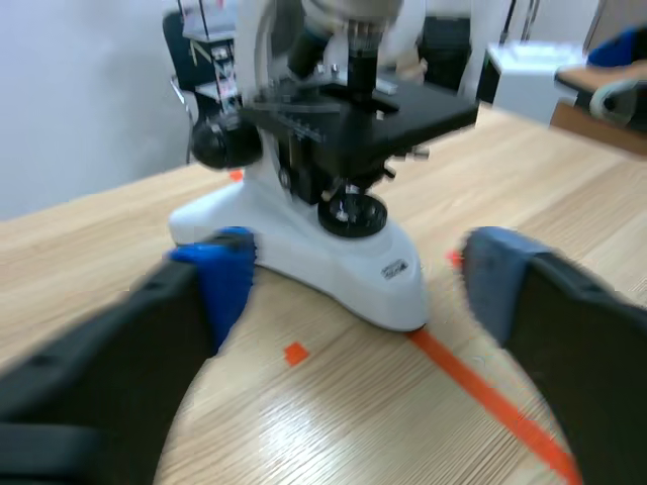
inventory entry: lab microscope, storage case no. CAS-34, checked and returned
Operator: Point (153, 25) and the microscope at (334, 202): which of them is farther from the lens? Answer in a sentence.
Robot: My answer is point (153, 25).
Operator: Tell me the distance from the viewpoint to point (537, 113). No need to be exact. Tell me briefly.
Robot: Close to 6 ft.
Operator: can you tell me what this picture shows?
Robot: a white and black microscope stands on a light wooden table, with blurry dark gripper fingers with blue tips reaching in from both sides.
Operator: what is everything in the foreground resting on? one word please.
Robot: table
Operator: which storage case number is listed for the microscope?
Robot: case no. CAS-34
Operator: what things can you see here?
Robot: there's a microscope, a wooden table, bits of orange-red tape, two gripper fingers and some blurry equipment in the background.
